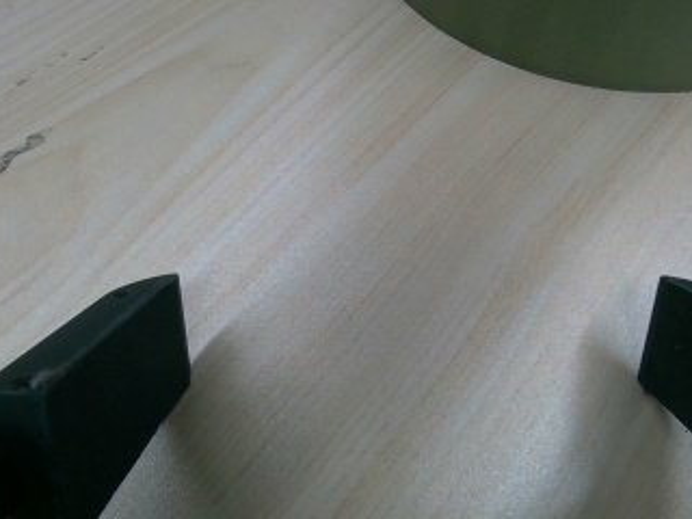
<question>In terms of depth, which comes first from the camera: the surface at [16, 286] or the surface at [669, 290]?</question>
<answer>surface at [669, 290]</answer>
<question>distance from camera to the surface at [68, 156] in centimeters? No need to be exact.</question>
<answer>13</answer>
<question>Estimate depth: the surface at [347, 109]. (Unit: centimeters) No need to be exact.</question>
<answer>13</answer>
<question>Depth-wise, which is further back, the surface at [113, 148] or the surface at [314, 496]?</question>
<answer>surface at [113, 148]</answer>
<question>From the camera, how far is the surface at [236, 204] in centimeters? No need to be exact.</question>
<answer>12</answer>
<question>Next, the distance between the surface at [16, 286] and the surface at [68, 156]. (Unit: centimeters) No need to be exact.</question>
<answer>4</answer>
